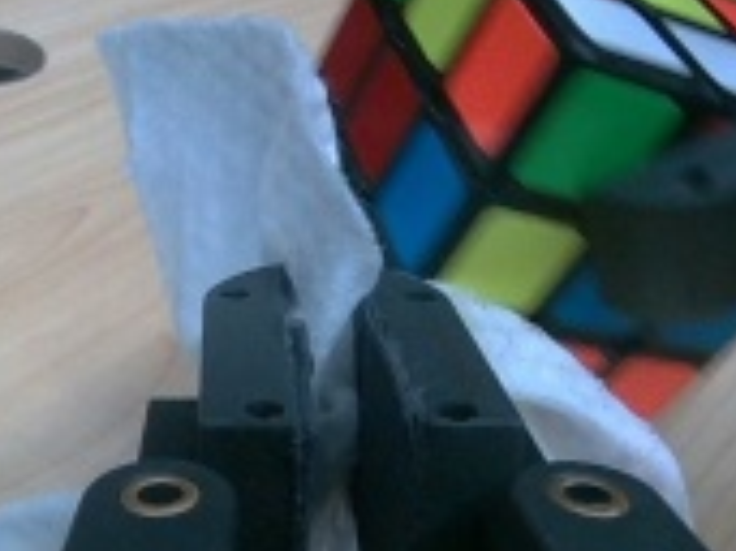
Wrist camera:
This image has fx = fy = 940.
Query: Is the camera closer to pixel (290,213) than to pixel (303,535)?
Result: no
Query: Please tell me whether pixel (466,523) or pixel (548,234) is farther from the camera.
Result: pixel (548,234)
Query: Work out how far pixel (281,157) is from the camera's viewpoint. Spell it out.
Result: eleven centimetres
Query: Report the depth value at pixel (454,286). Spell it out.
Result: eleven centimetres
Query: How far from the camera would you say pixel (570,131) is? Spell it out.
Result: eleven centimetres
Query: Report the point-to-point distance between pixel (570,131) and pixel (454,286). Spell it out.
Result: two centimetres
